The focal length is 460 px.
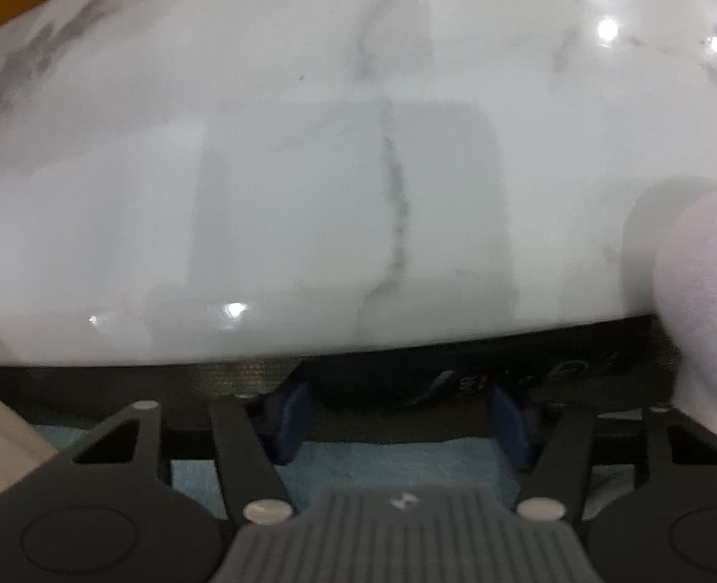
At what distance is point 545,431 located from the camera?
8.7cm

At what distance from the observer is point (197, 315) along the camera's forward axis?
13.0 cm

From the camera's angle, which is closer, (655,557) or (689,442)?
(655,557)

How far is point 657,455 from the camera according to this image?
0.210 ft

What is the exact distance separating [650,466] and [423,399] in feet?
0.24

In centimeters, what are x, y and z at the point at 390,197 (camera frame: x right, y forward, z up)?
(0.9, 13.1, 2.7)

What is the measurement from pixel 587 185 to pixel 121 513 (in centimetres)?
14.1

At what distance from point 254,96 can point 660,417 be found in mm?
144

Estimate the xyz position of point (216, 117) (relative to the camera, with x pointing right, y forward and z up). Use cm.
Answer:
(-4.7, 14.0, 5.6)

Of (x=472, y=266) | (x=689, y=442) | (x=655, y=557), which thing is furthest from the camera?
(x=472, y=266)

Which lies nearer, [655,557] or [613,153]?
[655,557]

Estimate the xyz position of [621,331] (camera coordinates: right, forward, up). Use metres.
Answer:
(0.077, 0.122, -0.013)

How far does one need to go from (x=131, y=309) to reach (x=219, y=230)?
1.48 inches

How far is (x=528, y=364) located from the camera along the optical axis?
126mm

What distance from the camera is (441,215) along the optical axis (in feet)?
0.42

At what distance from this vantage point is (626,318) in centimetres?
12.1

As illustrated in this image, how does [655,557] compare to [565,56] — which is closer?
[655,557]

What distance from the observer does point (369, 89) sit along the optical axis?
5.37 inches

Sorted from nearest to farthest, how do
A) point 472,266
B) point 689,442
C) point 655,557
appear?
point 655,557 → point 689,442 → point 472,266

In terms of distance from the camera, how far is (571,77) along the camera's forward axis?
0.13 meters

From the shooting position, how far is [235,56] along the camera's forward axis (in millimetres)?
143

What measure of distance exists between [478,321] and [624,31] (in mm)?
124
